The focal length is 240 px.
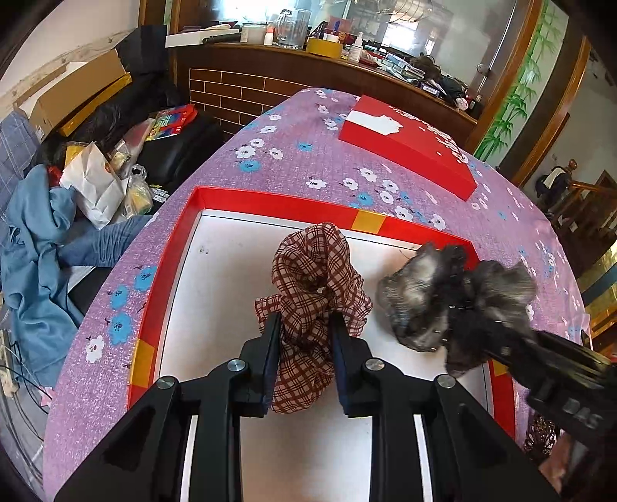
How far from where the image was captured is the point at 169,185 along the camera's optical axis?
650mm

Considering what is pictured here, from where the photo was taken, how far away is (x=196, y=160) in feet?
2.383

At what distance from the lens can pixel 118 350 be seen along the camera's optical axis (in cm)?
10.9

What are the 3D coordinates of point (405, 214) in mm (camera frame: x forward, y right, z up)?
(253, 113, 51)

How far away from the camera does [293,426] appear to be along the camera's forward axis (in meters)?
0.111

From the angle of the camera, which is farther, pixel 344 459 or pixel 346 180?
pixel 346 180

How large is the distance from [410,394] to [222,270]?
13.7cm

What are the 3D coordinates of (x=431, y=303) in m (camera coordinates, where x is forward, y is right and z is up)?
(0.134, 0.079, -0.028)

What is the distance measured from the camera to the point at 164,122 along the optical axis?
655 mm

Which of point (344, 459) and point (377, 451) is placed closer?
point (377, 451)

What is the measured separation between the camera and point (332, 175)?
0.872 feet

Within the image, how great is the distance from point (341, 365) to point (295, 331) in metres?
0.031

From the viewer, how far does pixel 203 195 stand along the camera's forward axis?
16.4 cm

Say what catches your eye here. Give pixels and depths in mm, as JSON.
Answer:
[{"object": "plaid scrunchie", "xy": [312, 286], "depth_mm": 114}, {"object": "open red box", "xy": [270, 203], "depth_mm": 175}]

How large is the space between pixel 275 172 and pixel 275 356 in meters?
0.200

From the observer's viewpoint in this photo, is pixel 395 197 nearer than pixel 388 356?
No

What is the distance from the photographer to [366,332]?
15.3 centimetres

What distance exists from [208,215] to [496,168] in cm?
110.2
